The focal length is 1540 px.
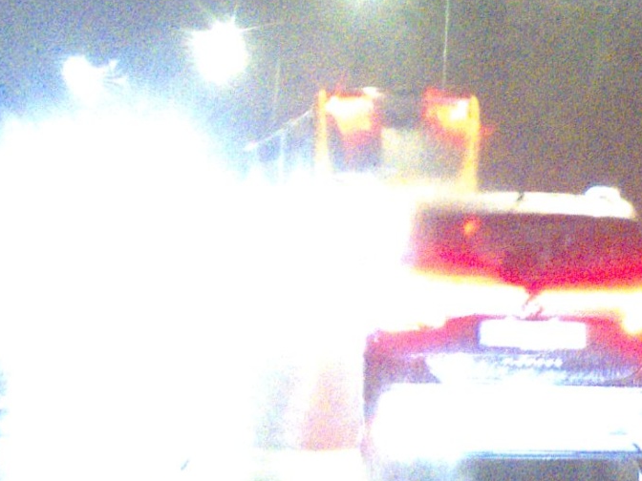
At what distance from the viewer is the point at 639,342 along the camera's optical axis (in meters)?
6.95

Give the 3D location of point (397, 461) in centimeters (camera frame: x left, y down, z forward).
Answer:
(-35, 95, 698)

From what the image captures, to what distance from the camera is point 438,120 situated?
74.3 ft

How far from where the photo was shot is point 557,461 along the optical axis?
22.7 feet

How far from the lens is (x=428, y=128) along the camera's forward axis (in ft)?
74.1

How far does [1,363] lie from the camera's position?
593 inches

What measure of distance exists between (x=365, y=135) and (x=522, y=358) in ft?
51.5

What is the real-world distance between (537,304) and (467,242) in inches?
16.5

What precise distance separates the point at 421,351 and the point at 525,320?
493 millimetres

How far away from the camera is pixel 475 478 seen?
6967 mm

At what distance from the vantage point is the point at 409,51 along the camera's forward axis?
188ft

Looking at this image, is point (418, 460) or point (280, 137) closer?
point (418, 460)

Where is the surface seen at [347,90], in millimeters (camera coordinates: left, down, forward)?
(-388, -2070, 22358)

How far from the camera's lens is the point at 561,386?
6929 millimetres

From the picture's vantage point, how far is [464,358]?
6.94 metres

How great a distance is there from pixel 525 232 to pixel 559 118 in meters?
0.52

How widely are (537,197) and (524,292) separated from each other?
0.45m

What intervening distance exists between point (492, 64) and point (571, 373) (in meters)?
1.38

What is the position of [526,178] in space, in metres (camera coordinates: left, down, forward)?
(-0.94, -0.27, 7.04)

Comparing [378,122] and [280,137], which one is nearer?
[378,122]

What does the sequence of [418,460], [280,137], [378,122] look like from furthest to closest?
[280,137] → [378,122] → [418,460]

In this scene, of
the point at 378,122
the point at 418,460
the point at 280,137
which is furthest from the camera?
the point at 280,137

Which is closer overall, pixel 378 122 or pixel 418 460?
pixel 418 460
